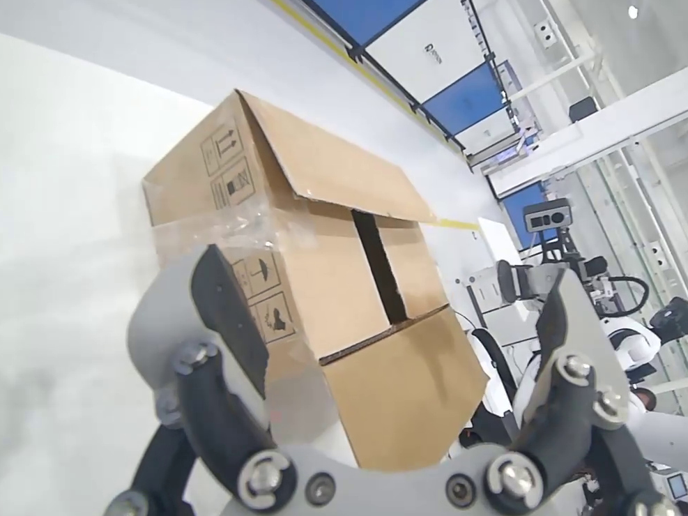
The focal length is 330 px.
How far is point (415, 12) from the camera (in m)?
2.84
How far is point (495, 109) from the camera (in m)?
4.85
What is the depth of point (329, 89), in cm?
238.6
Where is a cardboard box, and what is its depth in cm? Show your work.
Location: (349, 284)
Endpoints: (214, 110), (453, 439)
Size in pixels = sqrt((453 - 214)^2 + (439 - 110)^2) = 407 px
Actual size ≈ 37.0 cm
Distance = focal length * actual size / size in pixels = 330 * 37.0 / 407 = 30.0 cm
